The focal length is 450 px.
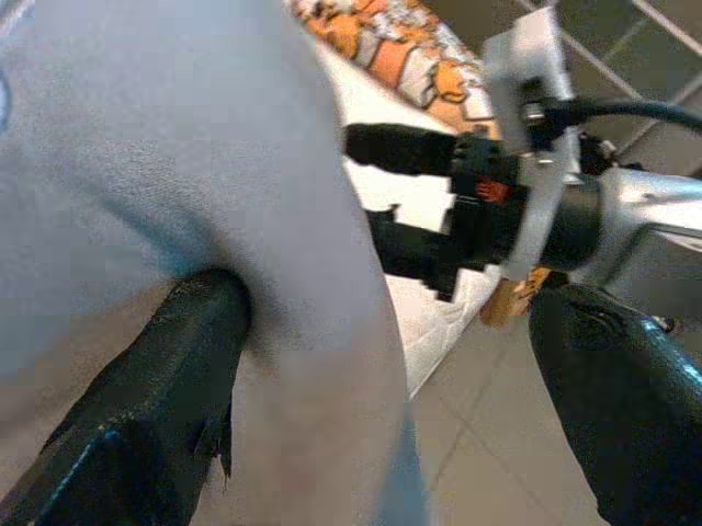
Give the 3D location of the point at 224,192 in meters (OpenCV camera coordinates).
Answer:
(-0.025, -0.014, 0.086)

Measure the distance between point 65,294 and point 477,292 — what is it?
61.0 cm

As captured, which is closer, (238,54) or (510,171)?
(238,54)

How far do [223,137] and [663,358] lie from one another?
83 millimetres

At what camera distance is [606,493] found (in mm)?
74

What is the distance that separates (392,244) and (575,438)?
0.13 m

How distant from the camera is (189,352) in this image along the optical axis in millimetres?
68

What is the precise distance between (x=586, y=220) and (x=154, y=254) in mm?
171

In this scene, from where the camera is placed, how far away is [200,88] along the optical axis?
0.08m

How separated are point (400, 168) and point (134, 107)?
0.16 metres

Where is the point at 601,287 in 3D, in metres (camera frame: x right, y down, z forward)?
(0.109, 0.010, 0.197)

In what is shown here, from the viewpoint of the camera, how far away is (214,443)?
7.8 cm

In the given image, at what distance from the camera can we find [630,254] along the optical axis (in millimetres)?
182

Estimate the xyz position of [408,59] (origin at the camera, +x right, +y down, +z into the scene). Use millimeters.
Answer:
(97, -377, 809)

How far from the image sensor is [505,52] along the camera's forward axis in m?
0.14

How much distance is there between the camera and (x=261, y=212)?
0.289ft

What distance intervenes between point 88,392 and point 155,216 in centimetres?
3.5

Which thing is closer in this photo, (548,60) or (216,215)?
(216,215)

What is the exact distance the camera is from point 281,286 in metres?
0.09

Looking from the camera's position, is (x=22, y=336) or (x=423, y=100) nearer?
(x=22, y=336)

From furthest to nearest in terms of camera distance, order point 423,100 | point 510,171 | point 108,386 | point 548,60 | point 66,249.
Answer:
1. point 423,100
2. point 510,171
3. point 548,60
4. point 66,249
5. point 108,386

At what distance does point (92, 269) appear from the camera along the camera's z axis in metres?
0.08

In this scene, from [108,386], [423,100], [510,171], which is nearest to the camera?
[108,386]
